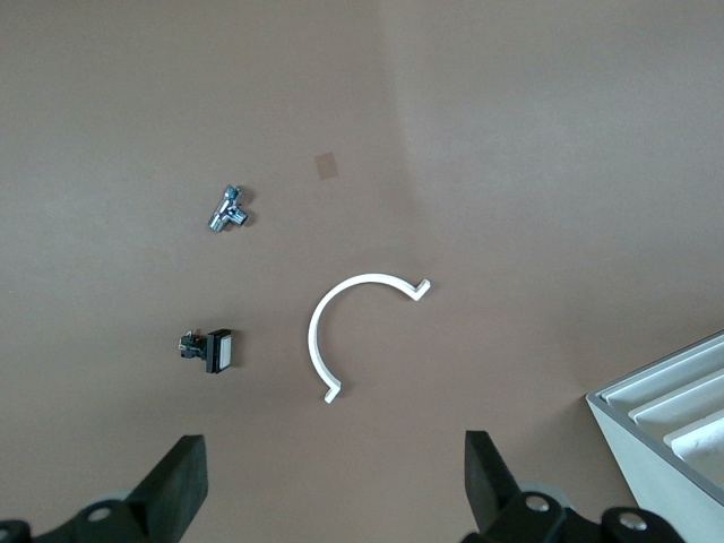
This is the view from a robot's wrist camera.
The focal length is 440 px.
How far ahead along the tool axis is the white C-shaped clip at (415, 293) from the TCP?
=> About 37.8 centimeters
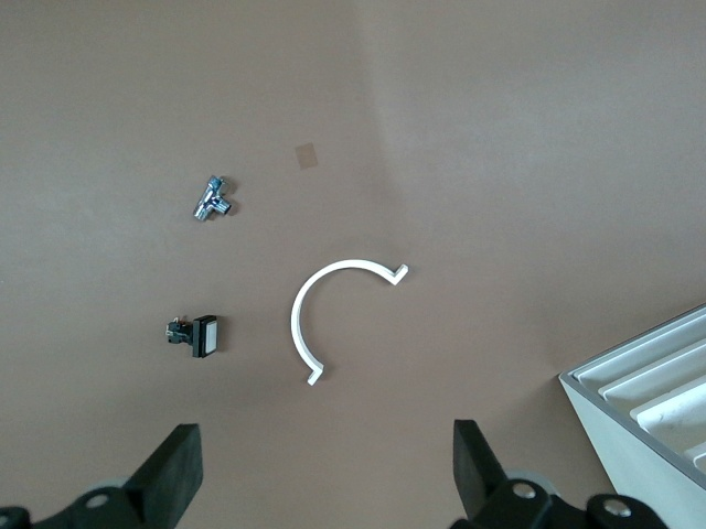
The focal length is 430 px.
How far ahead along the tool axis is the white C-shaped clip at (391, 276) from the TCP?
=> About 38.7 centimeters
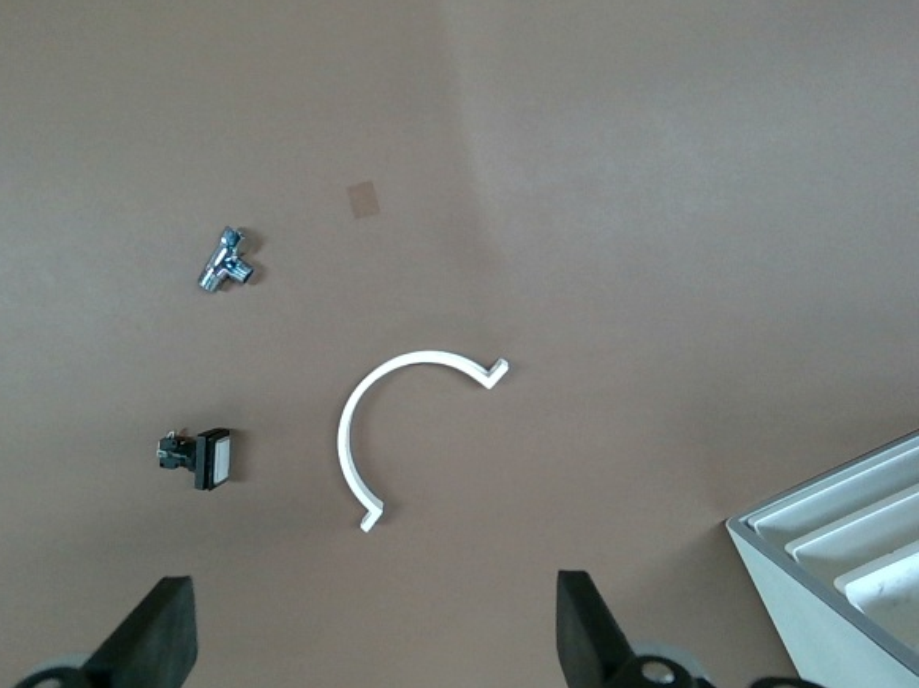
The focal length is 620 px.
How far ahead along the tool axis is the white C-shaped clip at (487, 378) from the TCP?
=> About 37.9 centimeters
